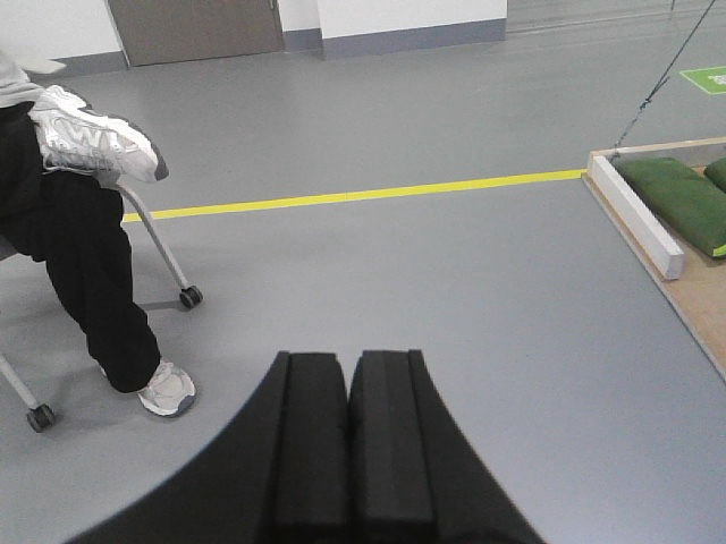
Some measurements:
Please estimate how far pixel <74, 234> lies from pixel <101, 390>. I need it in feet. 1.6
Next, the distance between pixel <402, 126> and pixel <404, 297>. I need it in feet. 3.5
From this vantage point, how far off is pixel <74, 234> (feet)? 3.4
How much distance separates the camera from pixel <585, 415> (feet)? 3.7
